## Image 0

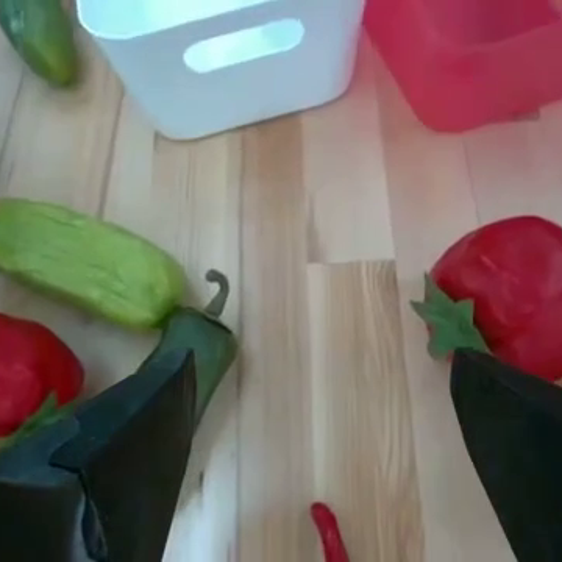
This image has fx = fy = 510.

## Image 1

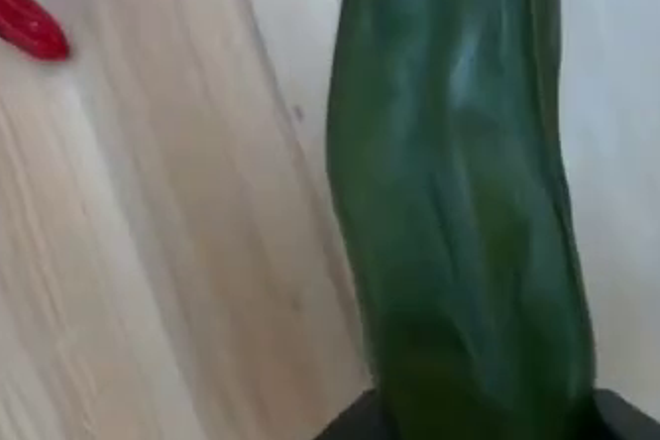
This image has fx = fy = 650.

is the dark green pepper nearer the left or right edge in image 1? Right
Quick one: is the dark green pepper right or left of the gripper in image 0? Left
